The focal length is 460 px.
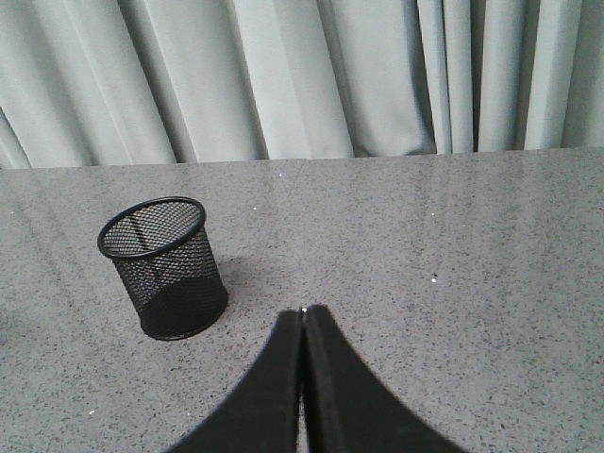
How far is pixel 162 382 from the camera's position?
36.4cm

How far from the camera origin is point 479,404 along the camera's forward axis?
1.012 feet

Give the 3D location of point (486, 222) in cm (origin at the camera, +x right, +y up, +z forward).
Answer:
(18.6, -0.6, 47.6)

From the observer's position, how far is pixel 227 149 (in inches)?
27.68

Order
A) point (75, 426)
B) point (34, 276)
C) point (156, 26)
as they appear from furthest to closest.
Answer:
point (156, 26), point (34, 276), point (75, 426)

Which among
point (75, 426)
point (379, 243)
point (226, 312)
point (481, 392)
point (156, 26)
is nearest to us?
point (481, 392)

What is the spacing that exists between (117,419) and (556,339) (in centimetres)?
32.7

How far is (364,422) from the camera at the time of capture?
6.7 cm

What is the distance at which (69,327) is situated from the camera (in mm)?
434

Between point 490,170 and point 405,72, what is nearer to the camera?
point 490,170

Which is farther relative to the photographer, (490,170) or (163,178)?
(163,178)

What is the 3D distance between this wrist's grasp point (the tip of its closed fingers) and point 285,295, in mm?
313

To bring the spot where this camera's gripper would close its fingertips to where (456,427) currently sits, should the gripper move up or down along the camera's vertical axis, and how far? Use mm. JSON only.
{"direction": "down", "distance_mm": 103}

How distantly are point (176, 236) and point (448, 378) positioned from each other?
0.266 meters

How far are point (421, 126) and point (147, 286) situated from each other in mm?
446

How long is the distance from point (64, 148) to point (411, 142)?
21.76 inches

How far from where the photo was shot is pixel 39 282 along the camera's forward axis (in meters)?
0.505

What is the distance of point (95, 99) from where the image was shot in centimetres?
71.8

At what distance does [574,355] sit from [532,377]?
1.48 inches

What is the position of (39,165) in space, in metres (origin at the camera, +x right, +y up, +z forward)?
(-0.451, 0.086, 0.790)

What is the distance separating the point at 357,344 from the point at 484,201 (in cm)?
24.1

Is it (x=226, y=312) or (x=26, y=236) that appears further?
(x=26, y=236)

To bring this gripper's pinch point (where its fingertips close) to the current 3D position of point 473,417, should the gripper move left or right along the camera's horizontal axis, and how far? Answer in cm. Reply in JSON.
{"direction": "right", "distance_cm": 10.8}

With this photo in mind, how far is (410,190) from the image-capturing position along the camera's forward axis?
55.3 cm

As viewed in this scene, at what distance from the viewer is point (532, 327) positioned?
0.355 metres

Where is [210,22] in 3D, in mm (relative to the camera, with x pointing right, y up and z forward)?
(-125, 256, 613)

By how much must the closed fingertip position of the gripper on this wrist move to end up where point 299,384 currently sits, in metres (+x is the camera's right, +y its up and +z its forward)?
(-0.002, 0.002, -0.035)
